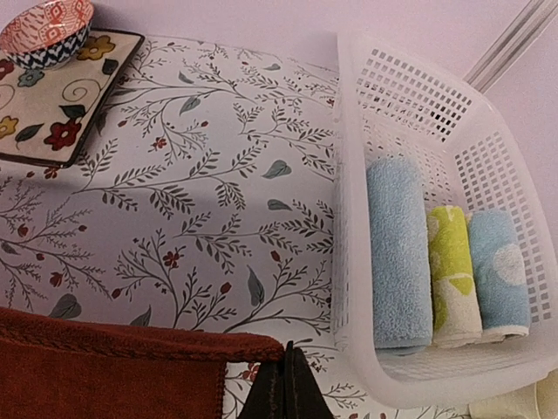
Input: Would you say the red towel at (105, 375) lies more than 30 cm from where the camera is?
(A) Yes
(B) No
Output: (B)
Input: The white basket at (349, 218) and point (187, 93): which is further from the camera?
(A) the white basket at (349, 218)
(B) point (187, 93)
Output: (B)
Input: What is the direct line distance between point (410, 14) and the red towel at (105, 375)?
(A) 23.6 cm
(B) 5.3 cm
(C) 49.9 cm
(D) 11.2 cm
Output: (C)
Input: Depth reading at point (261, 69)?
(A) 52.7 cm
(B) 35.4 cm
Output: (B)
